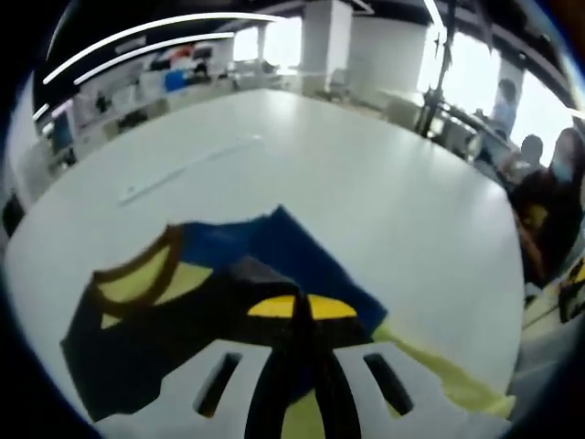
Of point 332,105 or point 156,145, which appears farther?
point 332,105

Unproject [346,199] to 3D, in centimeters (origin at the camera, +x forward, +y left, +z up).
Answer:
(24.6, -6.0, 1.8)

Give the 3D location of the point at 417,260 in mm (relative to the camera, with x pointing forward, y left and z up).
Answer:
(181, -127, -50)

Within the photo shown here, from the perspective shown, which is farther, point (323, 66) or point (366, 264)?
point (323, 66)

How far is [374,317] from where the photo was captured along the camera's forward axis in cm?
13.0

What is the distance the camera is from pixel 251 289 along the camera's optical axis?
12.5 centimetres

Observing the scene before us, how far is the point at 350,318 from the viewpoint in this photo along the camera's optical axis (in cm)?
8.0

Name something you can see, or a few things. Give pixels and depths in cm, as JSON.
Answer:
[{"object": "dark cloth", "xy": [164, 338], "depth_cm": 10.8}]

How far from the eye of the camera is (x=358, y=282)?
6.42 inches

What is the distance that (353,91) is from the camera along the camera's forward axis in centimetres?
360.1

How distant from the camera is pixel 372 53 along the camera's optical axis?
305.0 centimetres

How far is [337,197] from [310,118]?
13.47 inches

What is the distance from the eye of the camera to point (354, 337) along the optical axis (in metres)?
0.064

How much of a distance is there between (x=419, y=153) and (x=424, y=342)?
0.423 meters

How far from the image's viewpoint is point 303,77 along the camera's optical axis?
2435mm

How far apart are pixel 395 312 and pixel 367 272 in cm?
4.8

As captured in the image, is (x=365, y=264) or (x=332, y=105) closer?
(x=365, y=264)

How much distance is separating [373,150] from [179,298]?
0.402m
